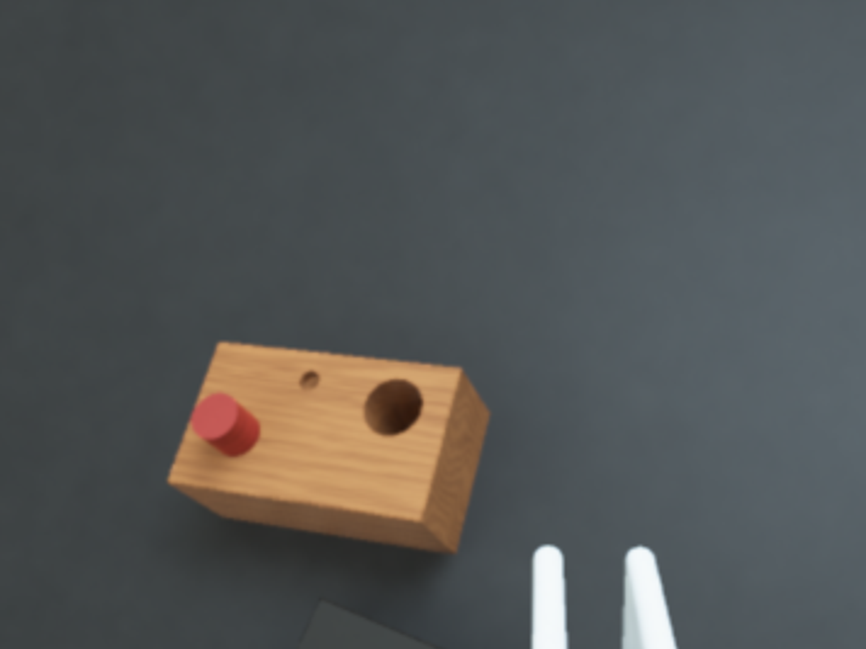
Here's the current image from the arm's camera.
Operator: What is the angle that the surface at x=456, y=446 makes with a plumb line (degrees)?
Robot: 0
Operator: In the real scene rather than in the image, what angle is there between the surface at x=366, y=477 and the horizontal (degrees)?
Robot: 0
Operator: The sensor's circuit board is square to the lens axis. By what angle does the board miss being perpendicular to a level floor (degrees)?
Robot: 57
